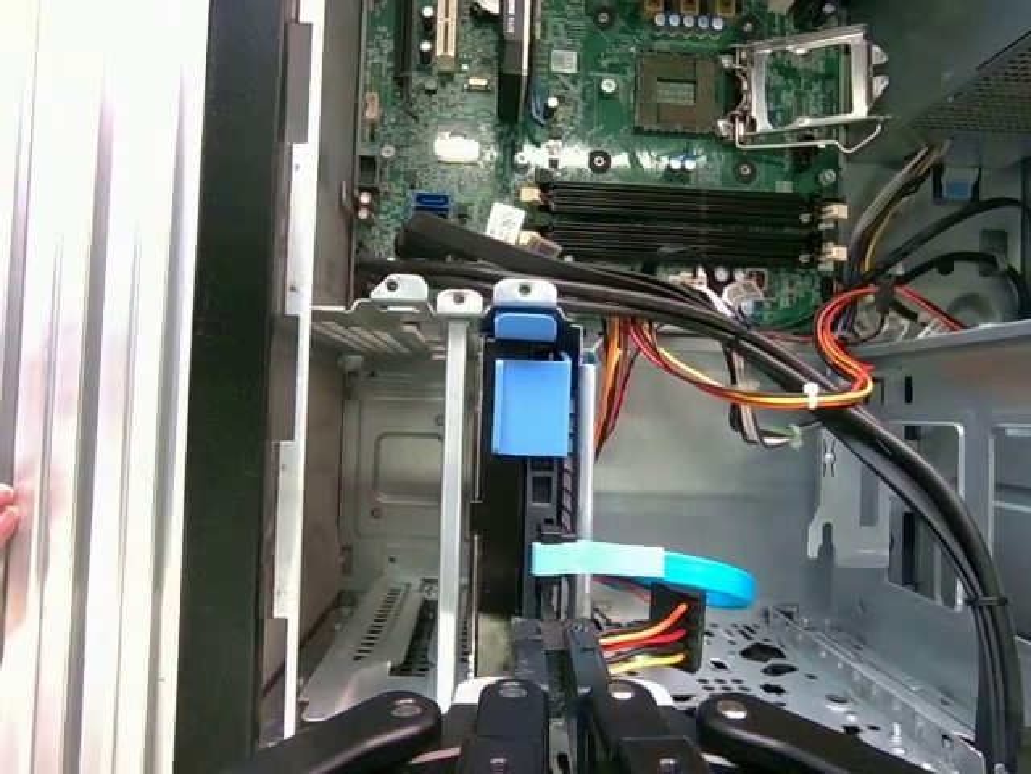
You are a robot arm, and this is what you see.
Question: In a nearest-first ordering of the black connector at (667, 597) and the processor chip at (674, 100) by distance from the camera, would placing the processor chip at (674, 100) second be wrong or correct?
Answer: Correct

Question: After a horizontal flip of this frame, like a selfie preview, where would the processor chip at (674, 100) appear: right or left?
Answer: Left

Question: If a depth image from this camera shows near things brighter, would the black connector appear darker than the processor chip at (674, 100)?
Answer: No

